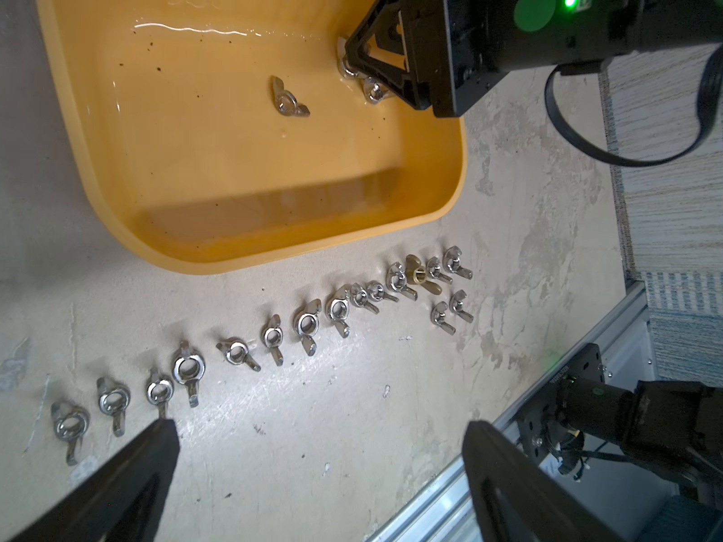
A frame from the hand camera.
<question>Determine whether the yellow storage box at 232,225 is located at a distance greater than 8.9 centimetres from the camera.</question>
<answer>Yes</answer>
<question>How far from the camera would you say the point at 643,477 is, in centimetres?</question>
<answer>58.5 centimetres</answer>
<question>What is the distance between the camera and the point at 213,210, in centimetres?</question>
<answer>19.6 centimetres</answer>
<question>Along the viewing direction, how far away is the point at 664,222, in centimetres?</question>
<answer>56.5 centimetres</answer>
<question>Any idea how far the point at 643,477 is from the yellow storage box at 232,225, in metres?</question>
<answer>0.767 metres</answer>
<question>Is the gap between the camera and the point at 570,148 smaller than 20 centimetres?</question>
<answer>No</answer>
